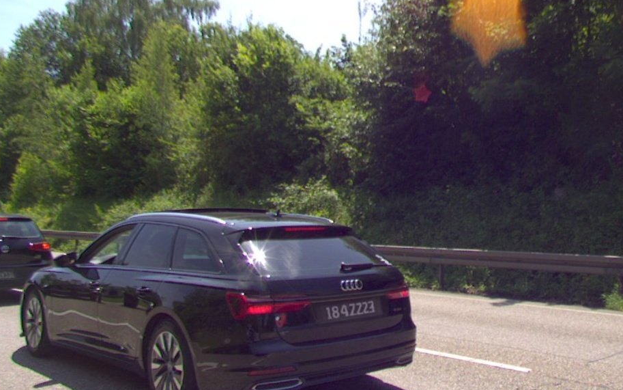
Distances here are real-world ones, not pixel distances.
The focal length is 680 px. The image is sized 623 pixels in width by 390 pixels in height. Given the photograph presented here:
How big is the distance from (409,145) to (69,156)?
28.3 meters

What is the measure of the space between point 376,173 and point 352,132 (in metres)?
2.66

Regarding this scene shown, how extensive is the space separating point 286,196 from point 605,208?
11.5 metres

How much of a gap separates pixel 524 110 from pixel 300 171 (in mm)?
8382

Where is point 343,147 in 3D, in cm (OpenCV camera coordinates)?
(109, -150, 2200)

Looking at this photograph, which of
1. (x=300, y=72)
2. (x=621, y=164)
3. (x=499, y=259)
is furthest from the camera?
(x=300, y=72)

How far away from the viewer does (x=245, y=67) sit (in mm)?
25091

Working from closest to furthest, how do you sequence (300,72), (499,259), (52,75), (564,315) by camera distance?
(564,315), (499,259), (300,72), (52,75)

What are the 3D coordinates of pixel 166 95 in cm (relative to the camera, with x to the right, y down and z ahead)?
(-686, -471, 3505)

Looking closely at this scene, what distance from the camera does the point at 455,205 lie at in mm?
16697

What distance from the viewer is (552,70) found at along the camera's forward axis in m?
14.8

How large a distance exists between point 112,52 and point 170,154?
976 inches

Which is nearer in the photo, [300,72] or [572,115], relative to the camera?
[572,115]

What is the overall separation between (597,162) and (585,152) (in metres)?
0.44

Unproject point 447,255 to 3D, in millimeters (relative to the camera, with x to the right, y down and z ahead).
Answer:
(3653, 1570, 17863)

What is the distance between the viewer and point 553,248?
530 inches

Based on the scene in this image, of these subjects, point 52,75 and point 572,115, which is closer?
point 572,115

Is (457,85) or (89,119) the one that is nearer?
(457,85)

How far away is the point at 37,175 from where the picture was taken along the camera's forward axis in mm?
47700

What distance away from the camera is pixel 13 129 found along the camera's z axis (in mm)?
53585

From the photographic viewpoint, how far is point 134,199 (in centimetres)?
3455

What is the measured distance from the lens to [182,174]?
31704 millimetres

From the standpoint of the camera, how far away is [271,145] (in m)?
25.8
